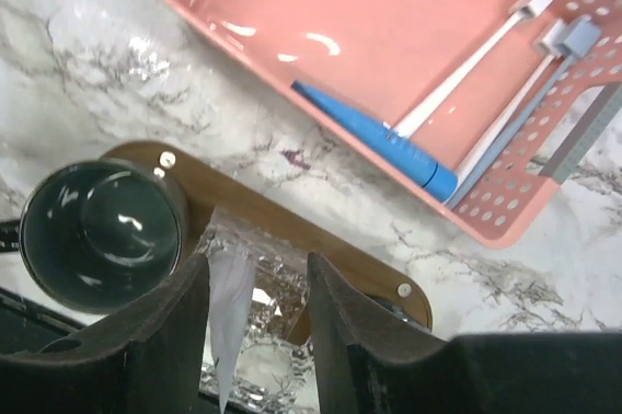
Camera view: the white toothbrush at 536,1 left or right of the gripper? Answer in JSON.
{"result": "right"}
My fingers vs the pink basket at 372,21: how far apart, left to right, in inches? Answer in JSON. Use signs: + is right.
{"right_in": 3.4}
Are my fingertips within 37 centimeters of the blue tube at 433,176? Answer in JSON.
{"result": true}
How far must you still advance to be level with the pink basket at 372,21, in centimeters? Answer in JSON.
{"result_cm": 25.6}
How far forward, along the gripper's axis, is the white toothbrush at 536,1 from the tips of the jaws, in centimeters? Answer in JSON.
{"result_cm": 24.5}
